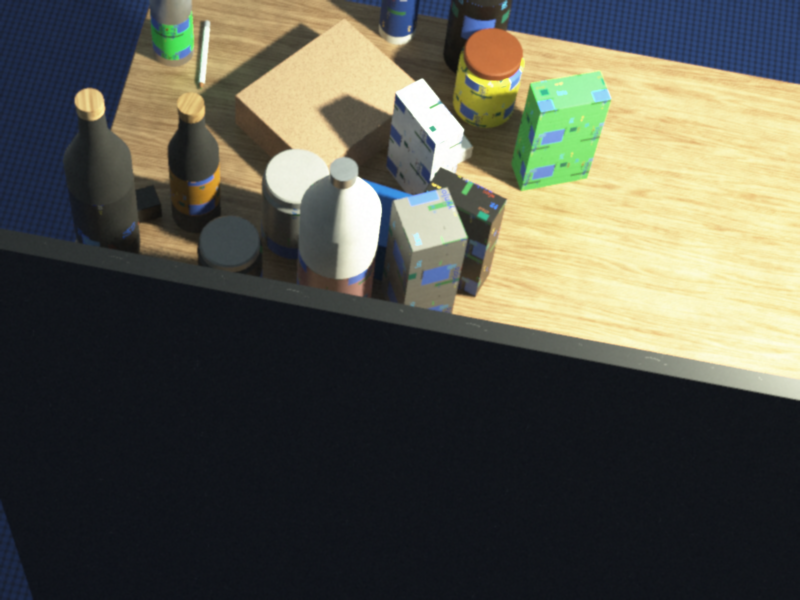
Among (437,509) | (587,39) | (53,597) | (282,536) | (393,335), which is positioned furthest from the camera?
(587,39)

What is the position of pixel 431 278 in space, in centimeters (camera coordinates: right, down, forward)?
(3.6, -2.4, 200.0)

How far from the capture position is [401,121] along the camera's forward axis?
6.908 ft

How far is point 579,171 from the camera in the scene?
2.21 m

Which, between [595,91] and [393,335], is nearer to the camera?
[393,335]

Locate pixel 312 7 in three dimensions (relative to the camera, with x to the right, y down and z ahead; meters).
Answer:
(-0.116, -0.389, 2.335)

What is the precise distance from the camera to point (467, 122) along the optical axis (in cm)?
225.5

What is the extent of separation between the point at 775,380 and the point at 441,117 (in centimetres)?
68.2

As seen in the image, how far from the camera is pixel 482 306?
2133 millimetres

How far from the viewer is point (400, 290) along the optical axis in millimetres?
2035

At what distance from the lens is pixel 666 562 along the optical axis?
1860 mm

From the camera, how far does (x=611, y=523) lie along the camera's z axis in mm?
1797

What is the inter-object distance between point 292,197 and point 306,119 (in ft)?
0.56

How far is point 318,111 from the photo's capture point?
2.18m

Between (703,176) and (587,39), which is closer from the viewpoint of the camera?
(703,176)

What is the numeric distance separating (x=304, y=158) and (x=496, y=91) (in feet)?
0.92

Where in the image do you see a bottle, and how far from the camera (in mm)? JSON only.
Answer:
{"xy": [193, 168], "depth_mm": 2031}

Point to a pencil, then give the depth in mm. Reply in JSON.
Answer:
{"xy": [204, 53], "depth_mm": 2277}

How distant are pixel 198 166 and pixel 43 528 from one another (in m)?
0.47
